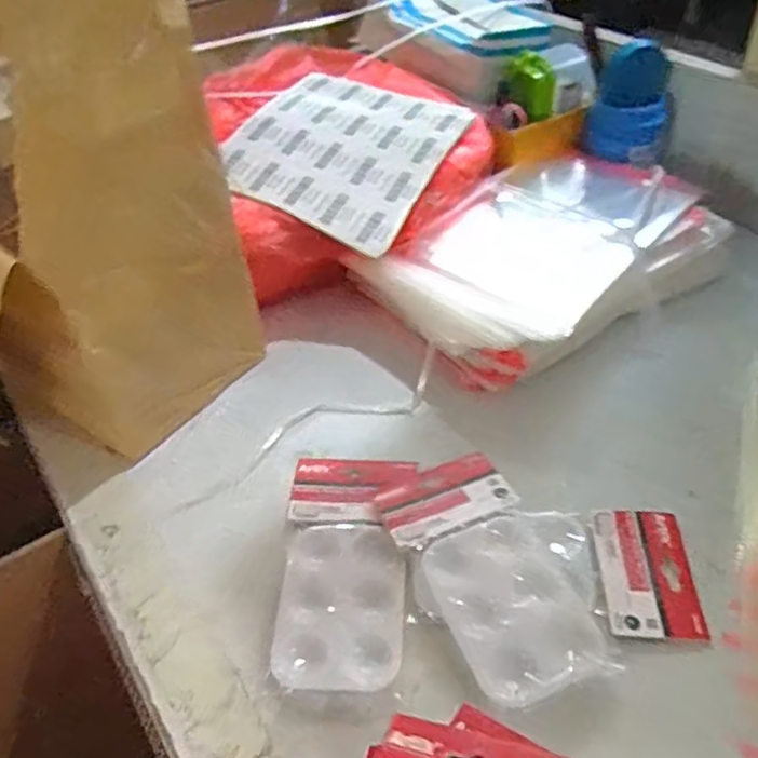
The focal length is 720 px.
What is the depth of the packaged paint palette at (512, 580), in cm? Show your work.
Endpoints: (443, 462), (575, 683)
Actual size: about 18.0 cm
Size in the image = sqrt((575 - 443)^2 + (683 - 462)^2) = 257 px
Depth = focal length * actual size / size in the image = 720 * 18.0 / 257 = 50.4 cm
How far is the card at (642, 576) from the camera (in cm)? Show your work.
Endpoints: (635, 511), (661, 641)
Actual size: about 9.3 cm
Size in the image = sqrt((661 - 635)^2 + (641 - 511)^2) = 133 px
Depth = focal length * actual size / size in the image = 720 * 9.3 / 133 = 50.3 cm
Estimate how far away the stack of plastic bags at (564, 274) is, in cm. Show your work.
Endpoints: (416, 333), (692, 185)
Actual size: about 32.4 cm
Size in the image = sqrt((692 - 416)^2 + (333 - 185)^2) = 313 px
Depth = focal length * actual size / size in the image = 720 * 32.4 / 313 = 74.5 cm
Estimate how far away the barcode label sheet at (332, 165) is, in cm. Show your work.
Endpoints: (221, 154), (475, 115)
Actual size: about 26.8 cm
Size in the image = sqrt((475 - 221)^2 + (154 - 115)^2) = 257 px
Depth = focal length * actual size / size in the image = 720 * 26.8 / 257 = 75.1 cm
